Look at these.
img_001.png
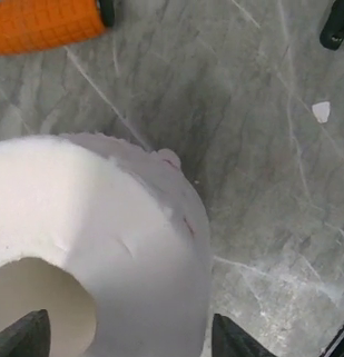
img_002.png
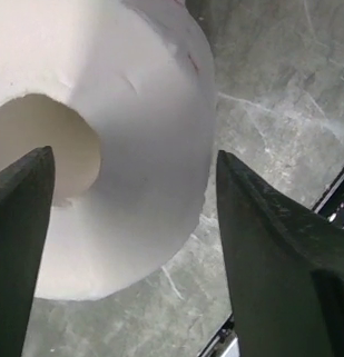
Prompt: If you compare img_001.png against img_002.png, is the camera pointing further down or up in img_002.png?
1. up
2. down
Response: 2

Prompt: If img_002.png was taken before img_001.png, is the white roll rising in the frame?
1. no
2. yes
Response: 1

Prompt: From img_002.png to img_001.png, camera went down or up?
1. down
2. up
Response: 2

